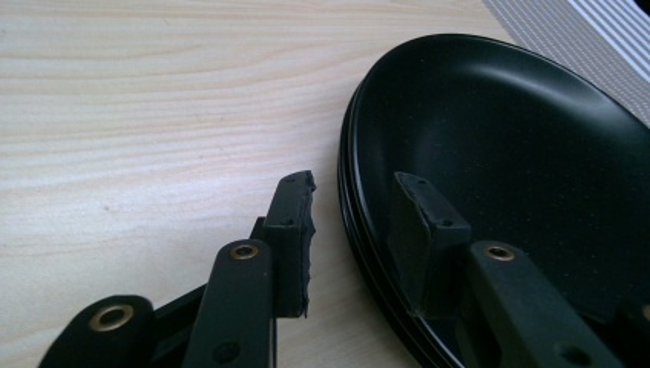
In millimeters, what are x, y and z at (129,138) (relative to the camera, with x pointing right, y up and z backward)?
(-98, 23, -165)

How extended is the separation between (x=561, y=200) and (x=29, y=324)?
0.842 feet

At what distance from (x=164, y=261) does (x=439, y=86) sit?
0.177 meters

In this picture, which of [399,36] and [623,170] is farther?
[399,36]

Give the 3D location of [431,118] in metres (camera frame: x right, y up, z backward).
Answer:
(0.062, 0.038, -0.195)

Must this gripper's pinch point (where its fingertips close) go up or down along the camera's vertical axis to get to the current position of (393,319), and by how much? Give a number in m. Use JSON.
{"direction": "down", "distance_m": 0.035}

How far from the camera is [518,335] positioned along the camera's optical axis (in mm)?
49

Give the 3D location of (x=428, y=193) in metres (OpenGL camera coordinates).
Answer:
(0.027, -0.003, -0.088)

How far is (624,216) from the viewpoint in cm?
18.4

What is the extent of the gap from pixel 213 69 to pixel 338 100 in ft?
0.258

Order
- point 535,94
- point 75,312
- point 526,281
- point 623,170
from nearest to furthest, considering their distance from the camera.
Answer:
point 526,281
point 75,312
point 623,170
point 535,94

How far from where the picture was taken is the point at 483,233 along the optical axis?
0.171 metres

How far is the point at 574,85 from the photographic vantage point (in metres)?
0.215

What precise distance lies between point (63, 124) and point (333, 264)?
147 mm

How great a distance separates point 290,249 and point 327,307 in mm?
84

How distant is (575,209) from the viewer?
188 mm

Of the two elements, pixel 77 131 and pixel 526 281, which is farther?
pixel 77 131

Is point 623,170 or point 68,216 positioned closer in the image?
point 68,216

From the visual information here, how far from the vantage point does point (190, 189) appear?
0.527 ft

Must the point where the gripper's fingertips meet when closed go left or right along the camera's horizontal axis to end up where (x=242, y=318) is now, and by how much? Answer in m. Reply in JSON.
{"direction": "left", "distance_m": 0.023}

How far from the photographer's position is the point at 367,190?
5.02 inches

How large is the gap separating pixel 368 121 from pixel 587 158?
0.145m

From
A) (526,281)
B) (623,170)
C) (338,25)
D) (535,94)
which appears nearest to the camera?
(526,281)

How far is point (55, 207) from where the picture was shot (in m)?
0.141

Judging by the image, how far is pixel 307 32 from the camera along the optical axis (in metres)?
0.242

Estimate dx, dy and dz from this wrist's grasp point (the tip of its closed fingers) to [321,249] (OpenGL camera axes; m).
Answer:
(-0.012, -0.024, -0.050)

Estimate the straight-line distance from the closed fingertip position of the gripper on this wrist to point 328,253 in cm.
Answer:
5.7
